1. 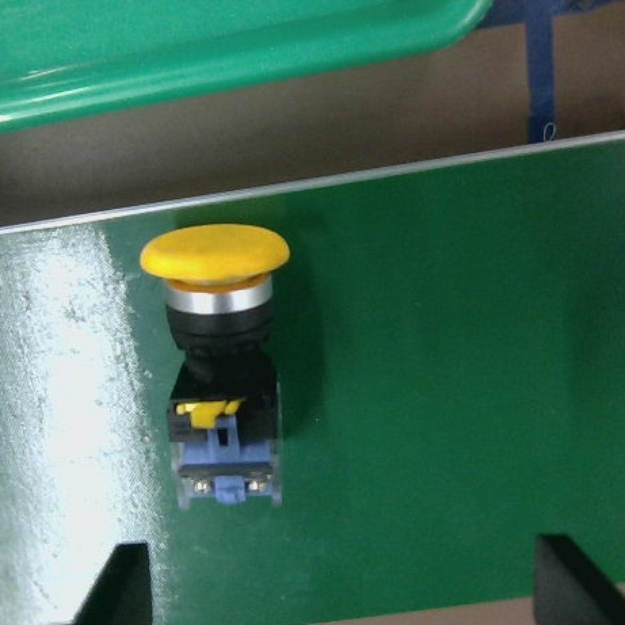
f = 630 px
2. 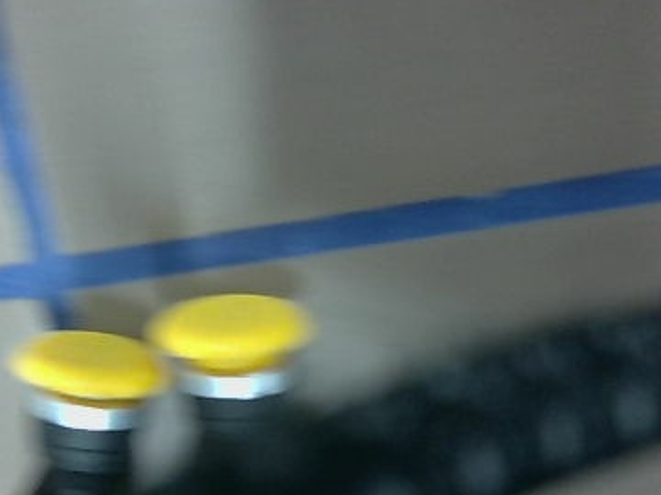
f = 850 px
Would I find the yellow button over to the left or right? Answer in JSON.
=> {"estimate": "left"}
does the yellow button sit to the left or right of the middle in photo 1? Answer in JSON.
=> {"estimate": "left"}
